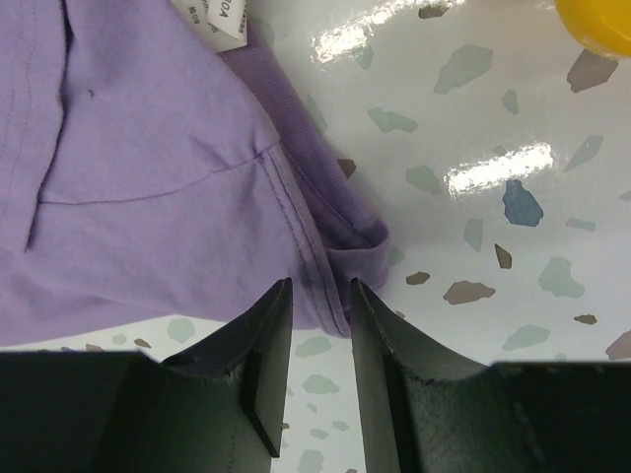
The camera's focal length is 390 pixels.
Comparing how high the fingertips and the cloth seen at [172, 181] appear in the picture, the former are lower.
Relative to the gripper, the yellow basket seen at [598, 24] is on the right.
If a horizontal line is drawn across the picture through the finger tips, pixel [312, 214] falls above it.
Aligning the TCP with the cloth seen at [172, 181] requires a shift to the left.
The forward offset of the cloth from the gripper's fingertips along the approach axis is 4.3 cm.
